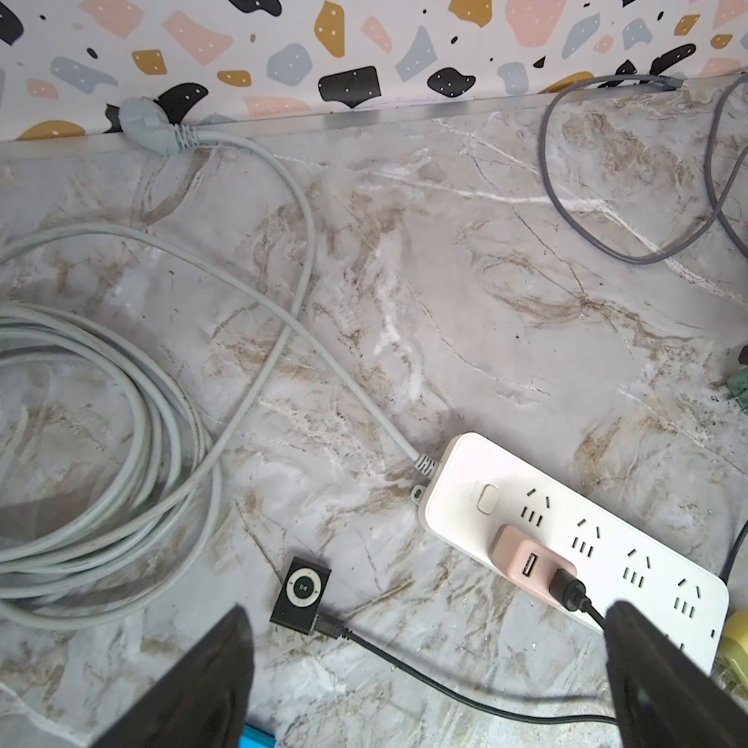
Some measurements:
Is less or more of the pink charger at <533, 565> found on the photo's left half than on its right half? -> Less
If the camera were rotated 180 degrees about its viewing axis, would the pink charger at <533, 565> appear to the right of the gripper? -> No
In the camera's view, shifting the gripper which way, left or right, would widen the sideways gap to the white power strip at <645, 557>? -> Left
